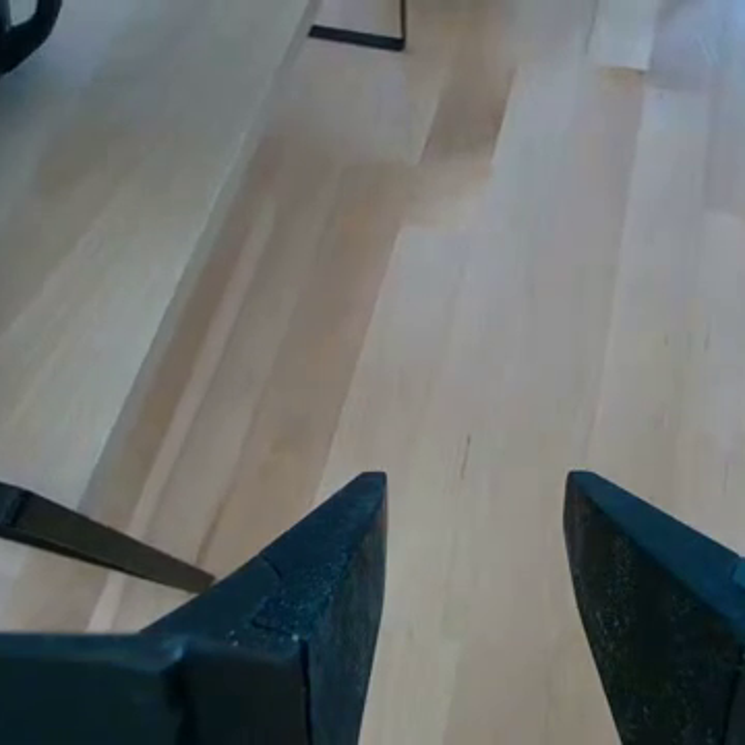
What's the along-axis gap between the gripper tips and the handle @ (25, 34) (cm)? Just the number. 19.0
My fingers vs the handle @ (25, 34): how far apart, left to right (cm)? 16.0 to the left
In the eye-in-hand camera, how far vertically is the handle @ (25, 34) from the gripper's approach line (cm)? 9.4 up
